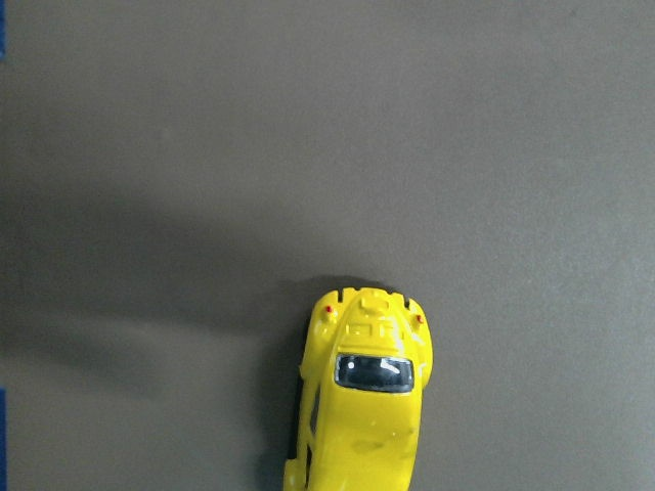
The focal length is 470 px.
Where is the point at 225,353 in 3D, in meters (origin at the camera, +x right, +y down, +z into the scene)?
(-0.041, 0.043, 0.187)

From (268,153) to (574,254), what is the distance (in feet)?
0.407

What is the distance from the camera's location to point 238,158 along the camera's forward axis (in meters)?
0.170

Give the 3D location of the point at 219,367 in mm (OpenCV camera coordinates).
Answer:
(-43, 49, 188)

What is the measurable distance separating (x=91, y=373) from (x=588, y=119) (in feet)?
0.697

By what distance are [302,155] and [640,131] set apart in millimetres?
126

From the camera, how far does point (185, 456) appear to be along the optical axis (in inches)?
7.71

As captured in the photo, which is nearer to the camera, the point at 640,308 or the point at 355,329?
the point at 355,329

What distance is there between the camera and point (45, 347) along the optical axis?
0.598 ft

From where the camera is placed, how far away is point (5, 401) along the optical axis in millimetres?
186

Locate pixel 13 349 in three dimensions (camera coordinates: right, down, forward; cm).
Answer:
(-12.1, 4.1, 18.2)

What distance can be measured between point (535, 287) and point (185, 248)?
0.448ft

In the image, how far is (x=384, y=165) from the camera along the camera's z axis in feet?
0.569

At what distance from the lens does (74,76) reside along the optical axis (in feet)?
0.529

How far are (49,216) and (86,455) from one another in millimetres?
99

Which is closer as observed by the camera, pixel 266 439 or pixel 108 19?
pixel 108 19

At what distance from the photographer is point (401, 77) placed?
16.7 cm

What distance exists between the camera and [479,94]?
16.9 cm

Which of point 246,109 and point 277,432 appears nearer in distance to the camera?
point 246,109

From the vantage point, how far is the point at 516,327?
0.626ft

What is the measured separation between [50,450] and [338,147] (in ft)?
0.551
